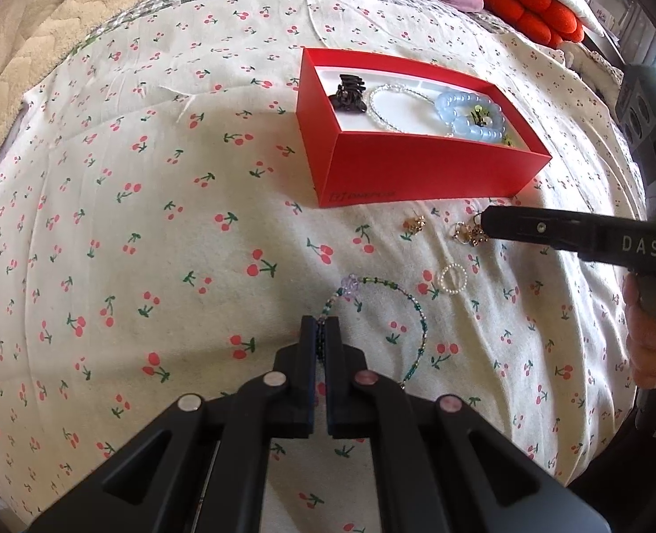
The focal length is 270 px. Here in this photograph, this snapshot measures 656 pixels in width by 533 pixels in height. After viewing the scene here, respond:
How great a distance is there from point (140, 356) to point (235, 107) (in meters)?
0.173

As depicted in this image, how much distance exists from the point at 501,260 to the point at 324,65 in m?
0.184

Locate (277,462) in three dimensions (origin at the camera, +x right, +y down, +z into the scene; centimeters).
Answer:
(-2.2, 9.1, 10.1)

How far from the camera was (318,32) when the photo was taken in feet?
0.750

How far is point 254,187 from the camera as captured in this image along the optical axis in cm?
14.5

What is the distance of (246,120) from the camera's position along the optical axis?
164 millimetres

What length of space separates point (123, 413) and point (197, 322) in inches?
2.72

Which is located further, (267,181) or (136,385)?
(267,181)

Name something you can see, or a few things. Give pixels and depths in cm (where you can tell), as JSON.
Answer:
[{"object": "small pearl ring", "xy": [451, 279]}, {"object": "red cushion", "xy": [530, 7]}, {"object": "gold earring", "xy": [414, 225], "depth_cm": 16.3}, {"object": "red box", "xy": [419, 172], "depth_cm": 14.1}]

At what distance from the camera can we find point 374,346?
0.135 metres

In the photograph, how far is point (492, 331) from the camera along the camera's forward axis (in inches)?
5.87

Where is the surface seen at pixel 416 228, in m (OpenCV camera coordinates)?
(0.054, -0.023, 0.161)

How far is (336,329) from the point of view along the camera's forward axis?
109 mm

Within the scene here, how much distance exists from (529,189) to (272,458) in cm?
27.0

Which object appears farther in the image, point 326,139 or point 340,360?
point 326,139

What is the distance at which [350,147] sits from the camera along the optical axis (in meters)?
0.114

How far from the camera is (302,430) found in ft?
0.218
